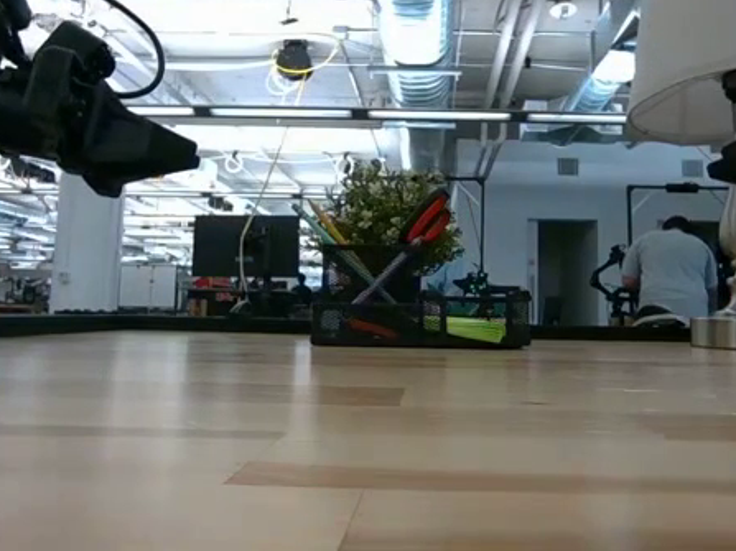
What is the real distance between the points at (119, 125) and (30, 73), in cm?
7.5
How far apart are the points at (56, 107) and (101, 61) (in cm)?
12.5
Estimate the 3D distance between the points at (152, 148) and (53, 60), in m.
0.090
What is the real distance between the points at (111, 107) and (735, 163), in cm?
45.9
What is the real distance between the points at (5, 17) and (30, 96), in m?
0.137
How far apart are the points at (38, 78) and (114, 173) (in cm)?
12.1
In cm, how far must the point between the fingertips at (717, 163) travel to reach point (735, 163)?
1.8
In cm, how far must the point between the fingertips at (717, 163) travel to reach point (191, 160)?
42.7
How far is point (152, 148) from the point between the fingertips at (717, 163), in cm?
42.9
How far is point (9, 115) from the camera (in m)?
0.402
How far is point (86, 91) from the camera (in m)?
0.400
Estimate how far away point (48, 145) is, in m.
0.410
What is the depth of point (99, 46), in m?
0.434
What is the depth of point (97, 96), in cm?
40.1
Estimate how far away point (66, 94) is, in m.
0.360
